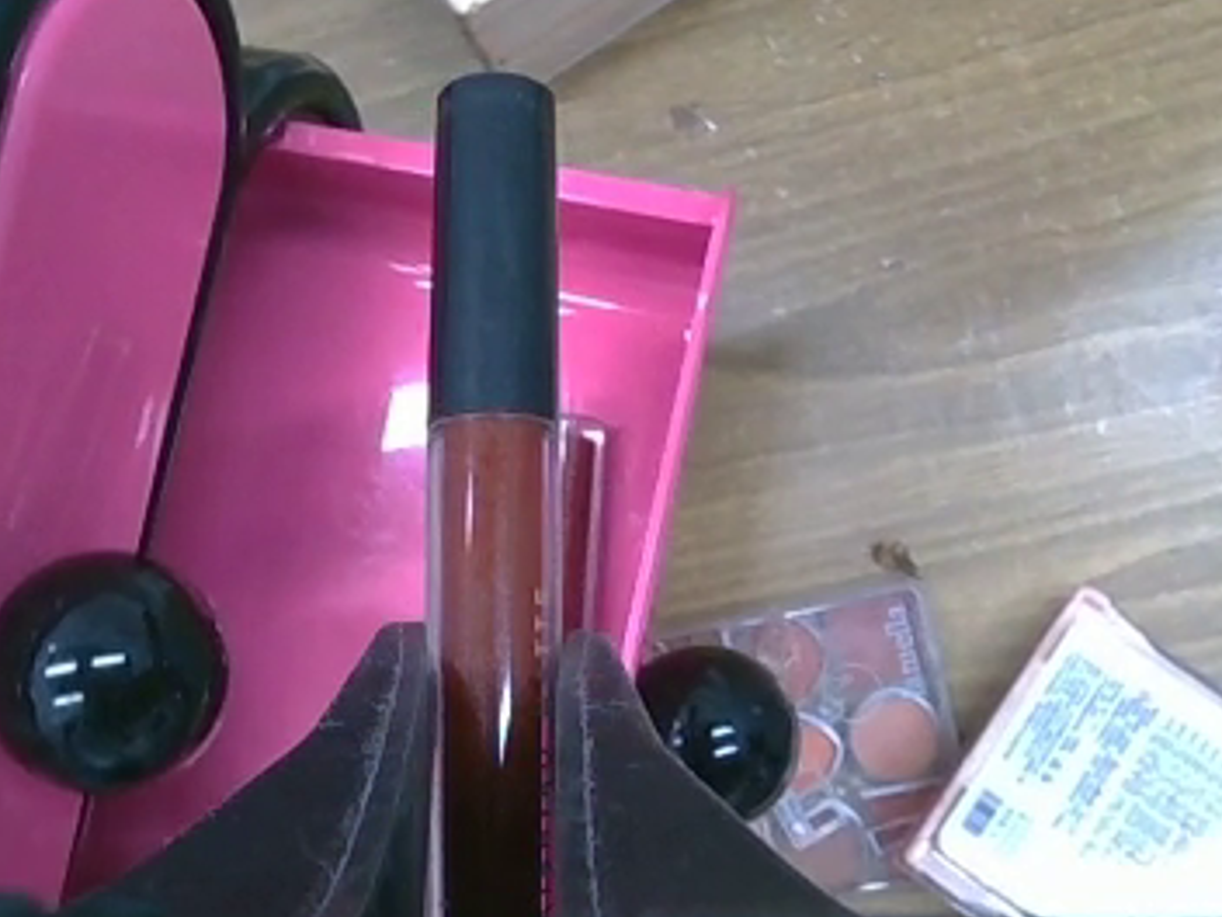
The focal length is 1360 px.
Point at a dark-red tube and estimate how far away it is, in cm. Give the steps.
Location: (487, 512)
Opposite edges: (427, 593), (563, 594)
Size in pixels = sqrt((563 - 427)^2 + (594 - 593)^2) = 136 px
True size ≈ 1.3 cm
Depth = focal length * true size / size in pixels = 1360 * 1.3 / 136 = 13.0 cm
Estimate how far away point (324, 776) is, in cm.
10.1
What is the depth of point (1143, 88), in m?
0.301
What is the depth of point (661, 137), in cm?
31.9
